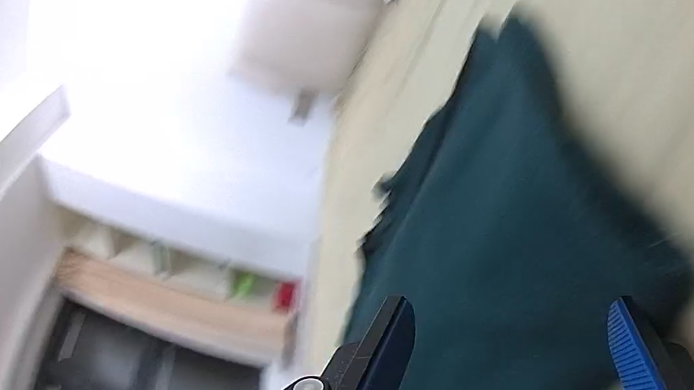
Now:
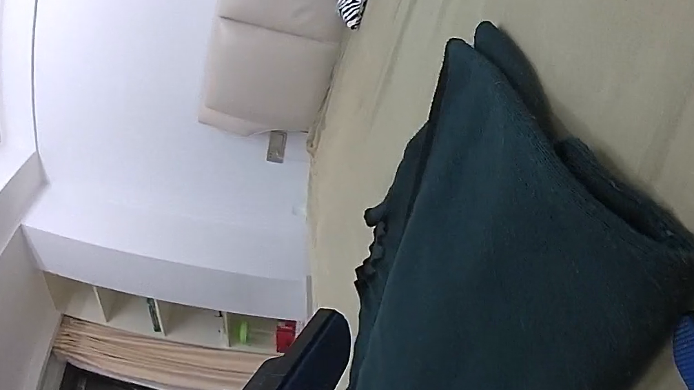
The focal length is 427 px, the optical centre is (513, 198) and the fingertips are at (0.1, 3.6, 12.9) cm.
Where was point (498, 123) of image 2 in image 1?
[513, 115]
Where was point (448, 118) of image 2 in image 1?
[467, 102]
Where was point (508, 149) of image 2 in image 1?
[520, 141]
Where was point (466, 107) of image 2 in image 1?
[486, 93]
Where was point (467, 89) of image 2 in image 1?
[489, 77]
